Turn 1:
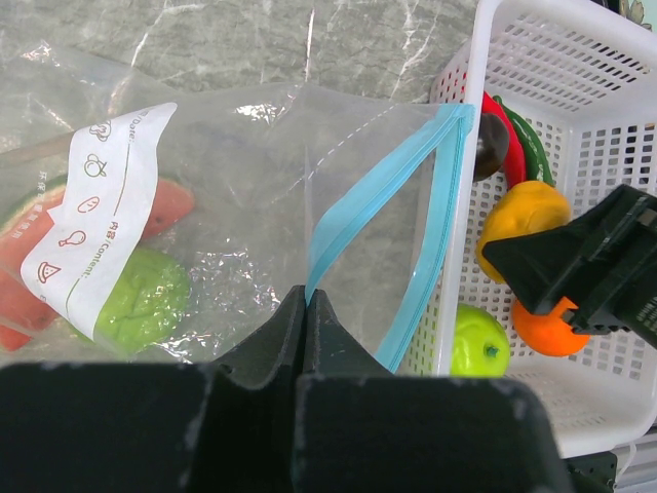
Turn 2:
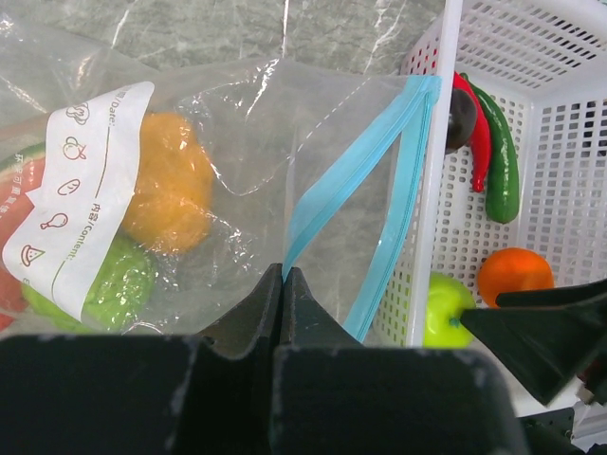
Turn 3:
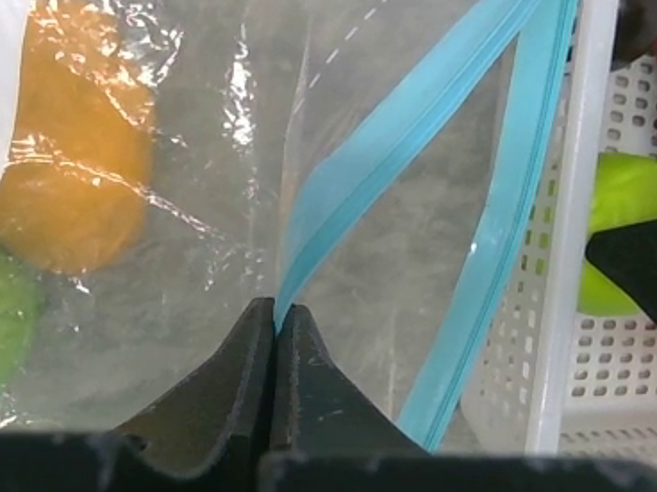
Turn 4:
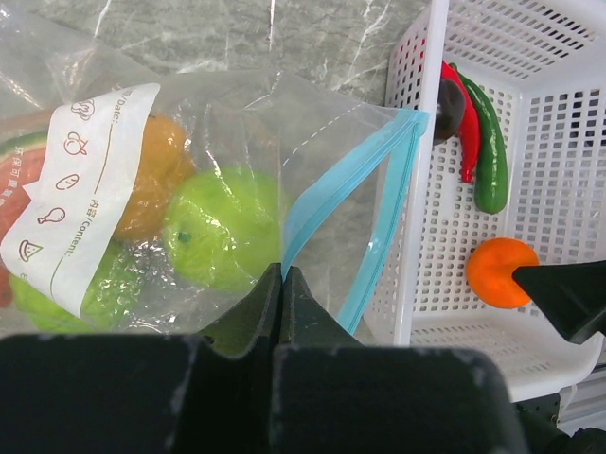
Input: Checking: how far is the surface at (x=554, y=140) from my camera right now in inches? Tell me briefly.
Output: 16.0 inches or so.
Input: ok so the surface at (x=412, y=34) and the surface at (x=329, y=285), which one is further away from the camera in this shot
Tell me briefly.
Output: The surface at (x=329, y=285), it's more distant.
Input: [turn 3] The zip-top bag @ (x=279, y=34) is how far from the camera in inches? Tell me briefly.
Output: It's roughly 11.9 inches from the lens.
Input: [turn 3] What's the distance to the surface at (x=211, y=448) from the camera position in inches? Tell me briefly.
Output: Somewhere near 2.9 inches.
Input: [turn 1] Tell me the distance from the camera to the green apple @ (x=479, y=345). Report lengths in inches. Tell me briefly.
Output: 12.4 inches from the camera.
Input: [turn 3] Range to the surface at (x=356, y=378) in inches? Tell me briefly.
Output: 13.3 inches.
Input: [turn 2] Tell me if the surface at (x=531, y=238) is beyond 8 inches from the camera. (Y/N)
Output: Y
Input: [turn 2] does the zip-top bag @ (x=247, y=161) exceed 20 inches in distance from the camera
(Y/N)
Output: N
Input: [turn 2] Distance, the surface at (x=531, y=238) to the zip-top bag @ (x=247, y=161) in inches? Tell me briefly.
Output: approx 13.3 inches
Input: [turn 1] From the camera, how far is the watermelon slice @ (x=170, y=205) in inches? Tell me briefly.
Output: Looks like 11.3 inches.
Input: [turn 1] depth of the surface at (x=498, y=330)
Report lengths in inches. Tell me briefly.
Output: Roughly 12.9 inches.
